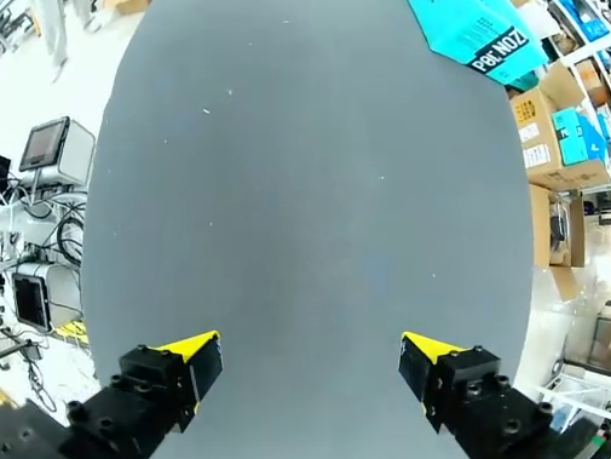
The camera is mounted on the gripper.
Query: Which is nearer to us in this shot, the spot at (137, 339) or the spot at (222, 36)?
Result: The spot at (137, 339).
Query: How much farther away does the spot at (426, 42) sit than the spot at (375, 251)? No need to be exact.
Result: About 2 inches.
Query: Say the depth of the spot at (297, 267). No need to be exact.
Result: About 10 inches.
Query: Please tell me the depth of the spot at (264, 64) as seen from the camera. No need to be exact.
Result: About 10 inches.
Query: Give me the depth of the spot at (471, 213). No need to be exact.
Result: About 12 inches.
